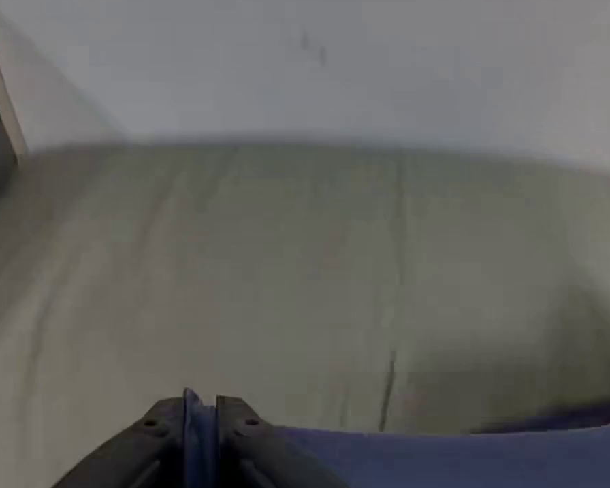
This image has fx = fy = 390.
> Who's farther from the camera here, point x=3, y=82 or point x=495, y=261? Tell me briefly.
Point x=3, y=82 is further away.
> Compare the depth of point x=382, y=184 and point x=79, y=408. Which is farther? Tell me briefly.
point x=382, y=184
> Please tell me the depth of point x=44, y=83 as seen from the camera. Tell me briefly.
57.1 centimeters, roughly.
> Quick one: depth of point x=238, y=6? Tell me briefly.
The depth is 52.9 centimeters.
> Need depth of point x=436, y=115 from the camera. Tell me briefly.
It's roughly 67.1 centimeters from the lens.
